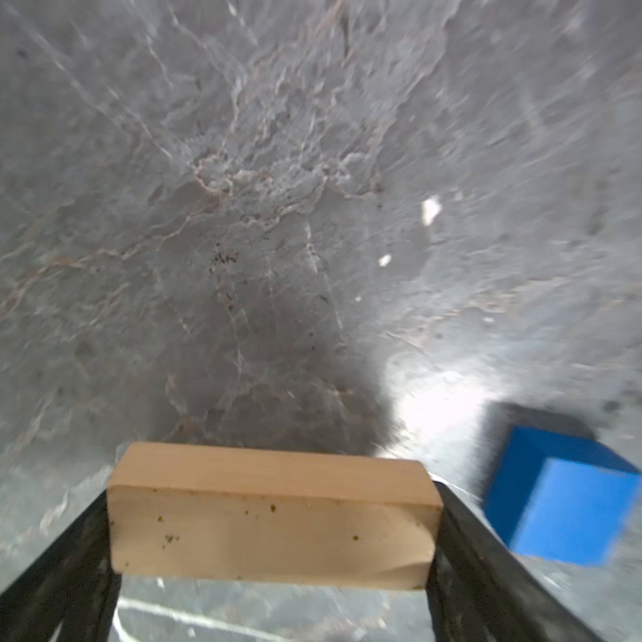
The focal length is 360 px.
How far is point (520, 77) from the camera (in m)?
0.09
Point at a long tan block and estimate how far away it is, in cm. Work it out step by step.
Position in the image: (213, 513)
Endpoints: (108, 506), (437, 527)
Apparent size = √((437 - 108)² + (527 - 506)²) = 330 px
Physical size ≈ 7.4 cm
Depth = focal length · physical size / apparent size = 360 · 7.4 / 330 = 8.1 cm
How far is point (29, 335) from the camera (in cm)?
10.0
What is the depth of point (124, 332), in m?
0.10
